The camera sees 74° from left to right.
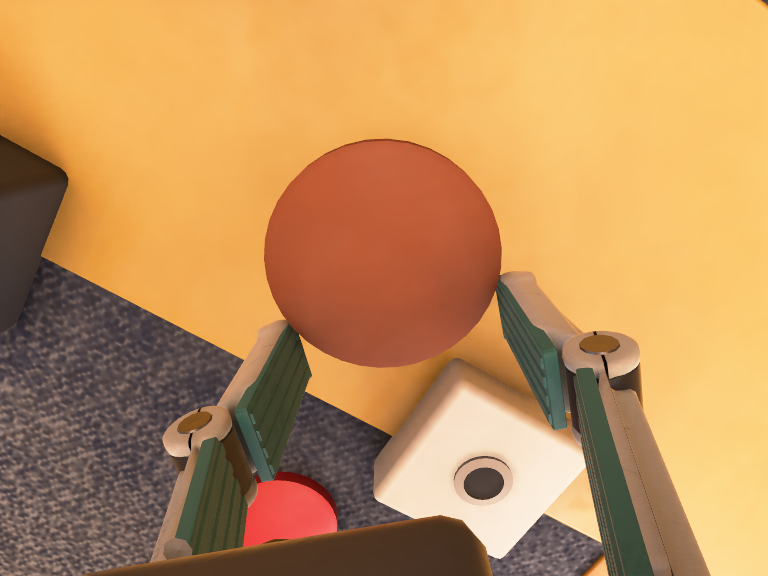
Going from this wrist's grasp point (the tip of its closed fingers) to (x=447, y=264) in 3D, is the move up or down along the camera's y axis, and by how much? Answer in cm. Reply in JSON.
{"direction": "up", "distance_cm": 2.8}

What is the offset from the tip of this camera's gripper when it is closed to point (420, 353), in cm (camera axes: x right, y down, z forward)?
(0.8, 0.3, 1.3)

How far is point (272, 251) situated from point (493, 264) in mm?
74

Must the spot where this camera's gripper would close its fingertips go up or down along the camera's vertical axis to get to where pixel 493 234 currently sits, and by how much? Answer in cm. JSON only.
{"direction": "up", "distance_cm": 3.8}

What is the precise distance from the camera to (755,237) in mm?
261

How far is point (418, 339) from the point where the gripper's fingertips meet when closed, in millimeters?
13

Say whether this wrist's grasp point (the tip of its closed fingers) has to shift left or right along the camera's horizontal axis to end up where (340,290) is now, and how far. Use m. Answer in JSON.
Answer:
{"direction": "left", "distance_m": 0.020}

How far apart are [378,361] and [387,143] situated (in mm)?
76

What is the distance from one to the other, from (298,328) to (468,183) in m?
0.076

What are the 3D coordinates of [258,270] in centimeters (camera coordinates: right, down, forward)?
(-6.6, -0.9, 26.8)

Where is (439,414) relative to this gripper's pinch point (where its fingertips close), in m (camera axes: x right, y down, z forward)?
(0.024, 0.046, 0.095)

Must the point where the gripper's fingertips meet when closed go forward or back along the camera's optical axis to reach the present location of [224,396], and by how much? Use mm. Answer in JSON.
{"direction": "back", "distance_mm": 28}

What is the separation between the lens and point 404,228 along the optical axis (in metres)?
0.168

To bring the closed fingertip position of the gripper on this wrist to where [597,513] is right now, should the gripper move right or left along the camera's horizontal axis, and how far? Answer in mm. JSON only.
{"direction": "right", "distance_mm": 37}

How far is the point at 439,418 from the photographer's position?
0.876 ft

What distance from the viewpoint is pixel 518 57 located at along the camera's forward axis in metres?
0.233

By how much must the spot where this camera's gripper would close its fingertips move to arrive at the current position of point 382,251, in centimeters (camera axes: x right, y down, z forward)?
(-0.6, -3.2, -0.1)

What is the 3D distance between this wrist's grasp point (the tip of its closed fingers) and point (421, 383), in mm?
126

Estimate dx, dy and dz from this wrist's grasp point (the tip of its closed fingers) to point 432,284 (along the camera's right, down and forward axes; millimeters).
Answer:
(11, -21, 3)

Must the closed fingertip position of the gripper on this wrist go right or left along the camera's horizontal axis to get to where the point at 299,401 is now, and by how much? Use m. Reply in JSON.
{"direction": "left", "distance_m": 0.034}
